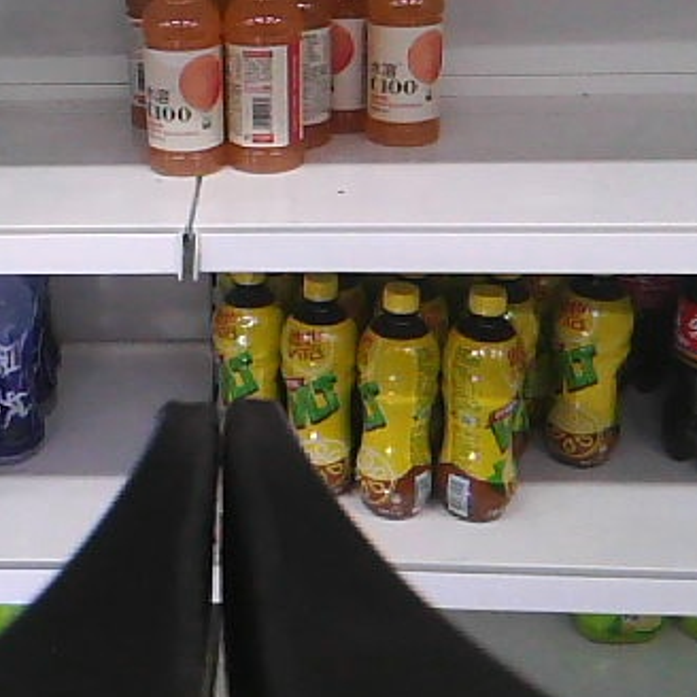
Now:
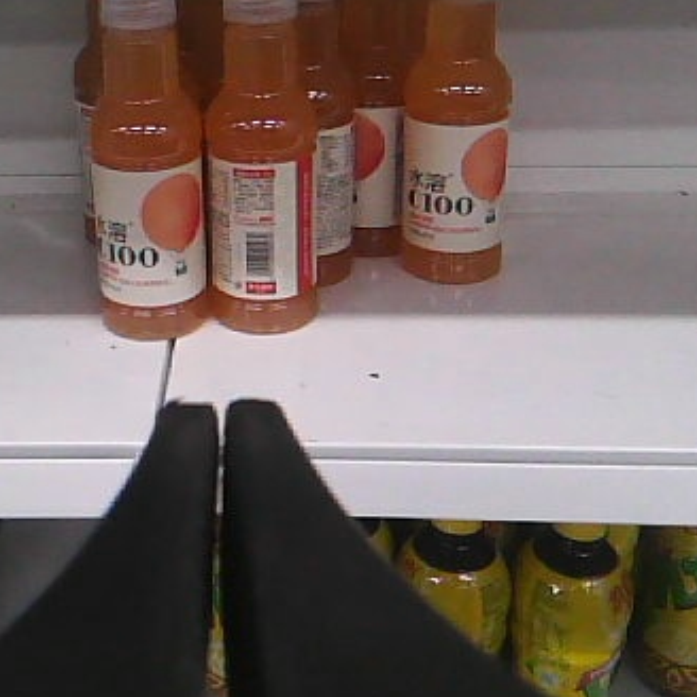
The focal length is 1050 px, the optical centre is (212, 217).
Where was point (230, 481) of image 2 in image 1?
on the gripper
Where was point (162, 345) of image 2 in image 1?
[192, 180]
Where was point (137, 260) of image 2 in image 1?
[176, 116]
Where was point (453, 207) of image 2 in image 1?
[402, 88]
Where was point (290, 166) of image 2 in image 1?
[283, 49]
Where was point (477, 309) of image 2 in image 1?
[418, 159]
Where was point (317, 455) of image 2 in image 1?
[300, 233]
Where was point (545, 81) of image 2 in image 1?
[480, 9]
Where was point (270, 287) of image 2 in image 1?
[269, 138]
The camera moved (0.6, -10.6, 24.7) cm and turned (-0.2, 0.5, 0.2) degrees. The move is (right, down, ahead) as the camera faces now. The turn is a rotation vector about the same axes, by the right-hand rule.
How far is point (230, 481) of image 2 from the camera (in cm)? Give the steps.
Same point in image 1: it moves with the camera, so can't triangulate
Depth by eye: about 9.7 cm
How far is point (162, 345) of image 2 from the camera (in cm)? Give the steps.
Same point in image 1: (192, 180)
Lens distortion: small
Without the rotation = (192, 180) rotated by (0.2, -0.5, -0.2) degrees = (183, 176)
Disparity in y = 176 - 345 = -169 px
Pixels from centre = 176 - 217 = -41 px
Depth = (focal length * move down - pixels from centre * move ahead) / disparity = (1050 * (-10.6) - (-41) * 24.7) / (-169) = (-11130 - (-1012.7)) / (-169) = -10117.3 / (-169) = 59.9 cm
